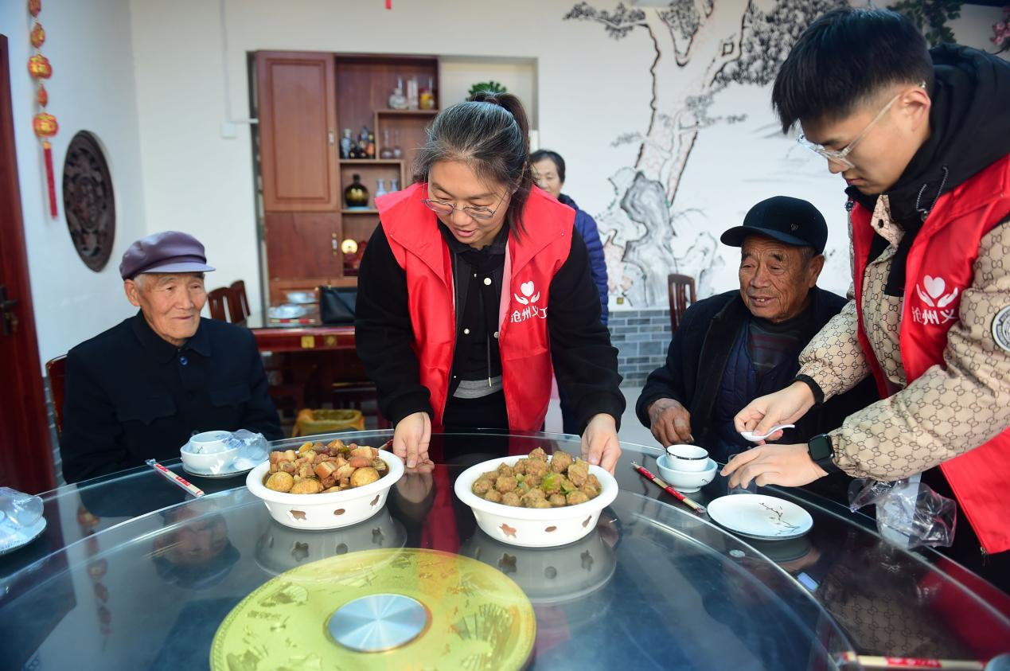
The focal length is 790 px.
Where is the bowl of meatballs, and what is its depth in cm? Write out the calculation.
Pixel: (536, 498)
Opposite edges: (455, 494), (613, 498)
Size in pixels = sqrt((613 - 455)^2 + (498 - 494)^2) = 158 px
Actual size: about 24.2 cm
Depth = focal length * actual size / size in pixels = 790 * 24.2 / 158 = 121.0 cm
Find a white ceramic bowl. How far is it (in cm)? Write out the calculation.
Pixel: (534, 517)
Opposite edges: (460, 499), (599, 517)
Size in pixels = sqrt((599 - 460)^2 + (517 - 499)^2) = 140 px
Actual size: about 21.2 cm
Depth = focal length * actual size / size in pixels = 790 * 21.2 / 140 = 119.6 cm
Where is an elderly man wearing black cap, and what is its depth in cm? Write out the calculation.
Pixel: (748, 336)
Opposite edges: (692, 442), (815, 208)
Size in pixels = sqrt((815 - 692)^2 + (442 - 208)^2) = 264 px
Actual size: about 70.1 cm
Depth = focal length * actual size / size in pixels = 790 * 70.1 / 264 = 209.8 cm
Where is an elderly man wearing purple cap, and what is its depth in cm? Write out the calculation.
Pixel: (161, 370)
Opposite edges: (98, 475), (213, 269)
Size in pixels = sqrt((213 - 98)^2 + (475 - 269)^2) = 236 px
Actual size: about 60.8 cm
Depth = focal length * actual size / size in pixels = 790 * 60.8 / 236 = 203.5 cm
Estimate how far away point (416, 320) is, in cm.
176.1
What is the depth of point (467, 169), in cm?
149.2
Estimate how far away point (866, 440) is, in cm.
123.1
